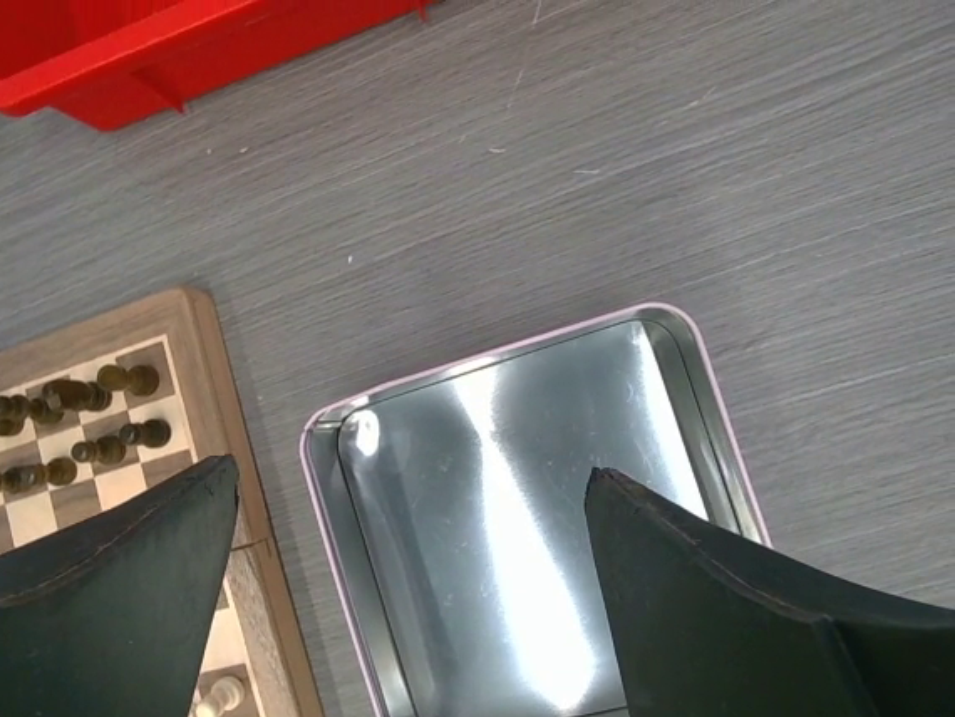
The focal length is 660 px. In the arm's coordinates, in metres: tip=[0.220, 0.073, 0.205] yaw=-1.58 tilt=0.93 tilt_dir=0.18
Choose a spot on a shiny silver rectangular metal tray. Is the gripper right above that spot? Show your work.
Shiny silver rectangular metal tray: pixel (446, 473)
Spot straight below the gripper: (508, 449)
Gap right in the image ~ -0.032 m
Gap up in the image ~ -0.012 m
Image right, in the arm's axes = (cos(yaw), sin(yaw)) = (cos(-1.58), sin(-1.58)) = (-0.009, -1.000)
Image up, in the arm's axes = (-sin(yaw), cos(yaw)) = (1.000, -0.009)
Move = gap right * image right + gap up * image up = -0.032 * (-0.009, -1.000) + (-0.012) * (1.000, -0.009) = (-0.012, 0.032) m
Goal = tip + move = (0.220, 0.073) + (-0.012, 0.032) = (0.208, 0.105) m
Distance to move = sqrt((-0.012)**2 + 0.032**2) = 0.034 m
Lined up (within 0.02 m)? 0.034 >= 0.02, so no
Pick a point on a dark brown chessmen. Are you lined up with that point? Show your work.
Dark brown chessmen: pixel (153, 434)
Spot straight below the gripper: (508, 449)
Gap right in the image ~ -0.182 m
Gap up in the image ~ 0.006 m
Image right, in the arm's axes = (cos(yaw), sin(yaw)) = (cos(-1.58), sin(-1.58)) = (-0.009, -1.000)
Image up, in the arm's axes = (-sin(yaw), cos(yaw)) = (1.000, -0.009)
Move = gap right * image right + gap up * image up = -0.182 * (-0.009, -1.000) + 0.006 * (1.000, -0.009) = (0.008, 0.182) m
Goal = tip + move = (0.220, 0.073) + (0.008, 0.182) = (0.228, 0.255) m
Distance to move = sqrt(0.008**2 + 0.182**2) = 0.182 m
Lined up (within 0.02 m)? 0.182 >= 0.02, so no
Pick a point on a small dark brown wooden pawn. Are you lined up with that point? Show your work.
Small dark brown wooden pawn: pixel (104, 451)
Spot straight below the gripper: (508, 449)
Gap right in the image ~ -0.209 m
Gap up in the image ~ -0.003 m
Image right, in the arm's axes = (cos(yaw), sin(yaw)) = (cos(-1.58), sin(-1.58)) = (-0.009, -1.000)
Image up, in the arm's axes = (-sin(yaw), cos(yaw)) = (1.000, -0.009)
Move = gap right * image right + gap up * image up = -0.209 * (-0.009, -1.000) + (-0.003) * (1.000, -0.009) = (-0.001, 0.209) m
Goal = tip + move = (0.220, 0.073) + (-0.001, 0.209) = (0.219, 0.282) m
Distance to move = sqrt((-0.001)**2 + 0.209**2) = 0.209 m
Lined up (within 0.02 m)? 0.209 >= 0.02, so no
